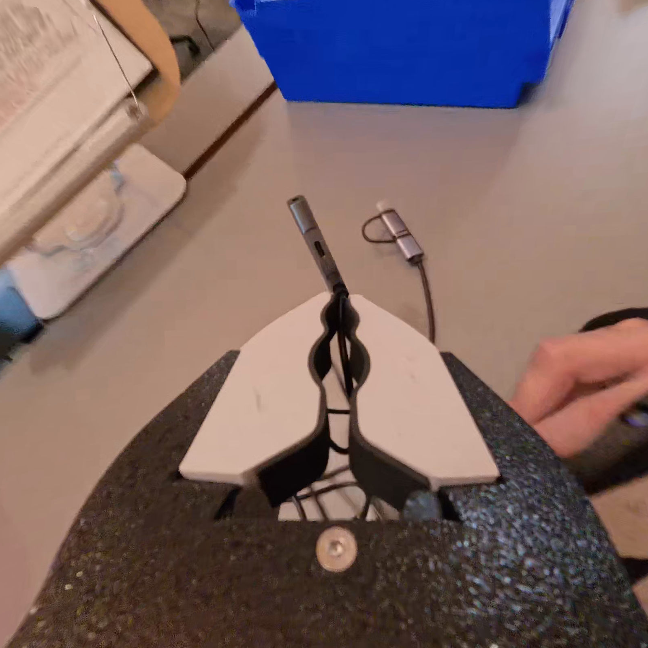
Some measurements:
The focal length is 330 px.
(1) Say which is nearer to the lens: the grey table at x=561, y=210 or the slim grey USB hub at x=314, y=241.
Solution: The slim grey USB hub.
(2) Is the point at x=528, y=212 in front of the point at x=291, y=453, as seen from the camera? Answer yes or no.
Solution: No.
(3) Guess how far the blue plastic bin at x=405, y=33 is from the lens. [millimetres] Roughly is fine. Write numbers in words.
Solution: Two hundred seventy-seven millimetres.
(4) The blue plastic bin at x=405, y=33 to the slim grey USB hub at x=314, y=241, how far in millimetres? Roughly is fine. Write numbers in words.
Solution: Two hundred fifty-four millimetres.
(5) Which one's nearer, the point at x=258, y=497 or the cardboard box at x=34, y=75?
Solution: The point at x=258, y=497.
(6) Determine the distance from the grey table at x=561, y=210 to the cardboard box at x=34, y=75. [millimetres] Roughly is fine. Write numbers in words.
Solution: Four hundred seventeen millimetres.
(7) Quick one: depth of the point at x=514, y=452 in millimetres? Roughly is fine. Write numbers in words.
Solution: Sixty-five millimetres.
